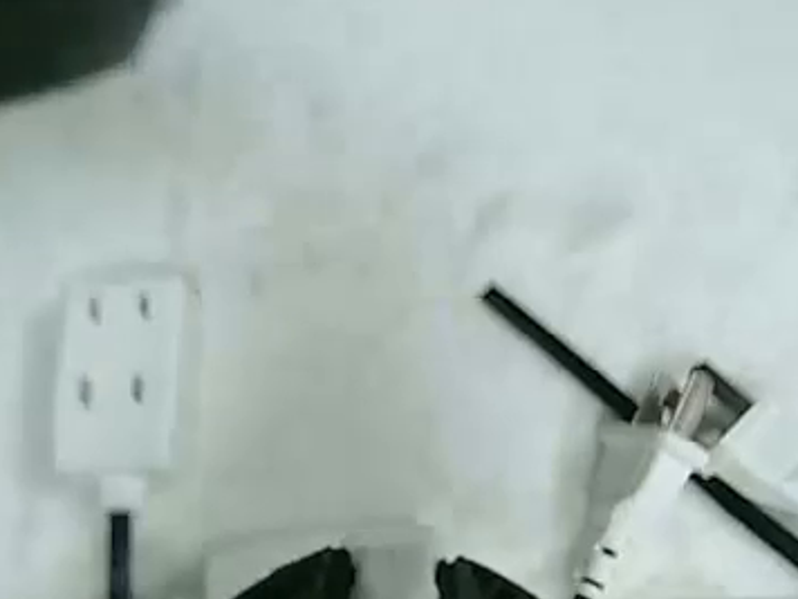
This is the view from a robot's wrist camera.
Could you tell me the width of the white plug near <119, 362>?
3 centimetres.
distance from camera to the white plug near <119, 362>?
24 centimetres.
